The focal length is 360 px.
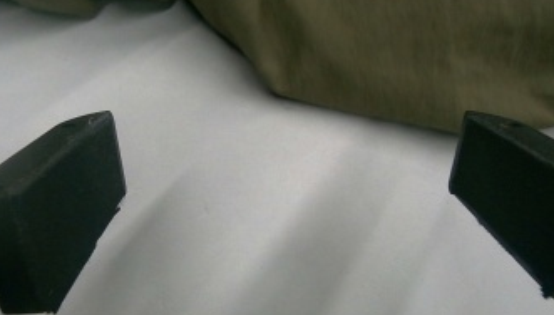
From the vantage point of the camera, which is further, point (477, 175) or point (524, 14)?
point (524, 14)

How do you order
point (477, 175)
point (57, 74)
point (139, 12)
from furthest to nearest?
point (139, 12), point (57, 74), point (477, 175)

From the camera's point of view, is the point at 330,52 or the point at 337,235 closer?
the point at 337,235

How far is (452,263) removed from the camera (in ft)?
0.430

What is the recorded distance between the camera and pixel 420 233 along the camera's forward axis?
5.24 inches

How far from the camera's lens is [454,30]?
0.493ft

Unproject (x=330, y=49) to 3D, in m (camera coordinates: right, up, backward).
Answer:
(0.022, 0.044, -0.146)

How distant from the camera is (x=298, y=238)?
0.120 m

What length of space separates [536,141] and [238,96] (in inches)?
3.75

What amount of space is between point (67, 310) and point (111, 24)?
101 millimetres

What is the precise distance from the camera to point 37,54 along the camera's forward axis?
0.407 ft

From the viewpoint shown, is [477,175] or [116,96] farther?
[116,96]

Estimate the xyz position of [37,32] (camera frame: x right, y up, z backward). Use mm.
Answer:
(-86, 45, -128)

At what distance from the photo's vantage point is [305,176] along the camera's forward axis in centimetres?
13.1

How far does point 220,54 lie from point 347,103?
55 mm

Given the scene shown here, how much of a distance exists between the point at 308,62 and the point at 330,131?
3.0 centimetres

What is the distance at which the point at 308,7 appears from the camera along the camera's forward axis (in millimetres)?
144

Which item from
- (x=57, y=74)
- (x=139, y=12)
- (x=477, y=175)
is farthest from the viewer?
(x=139, y=12)

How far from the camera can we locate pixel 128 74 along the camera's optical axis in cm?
13.0

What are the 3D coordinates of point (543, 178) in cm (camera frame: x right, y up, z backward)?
(4.8, -0.4, -6.6)

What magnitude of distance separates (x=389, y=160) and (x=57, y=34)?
0.436 ft

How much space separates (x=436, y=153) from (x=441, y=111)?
0.018 metres

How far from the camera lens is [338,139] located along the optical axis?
0.463 ft
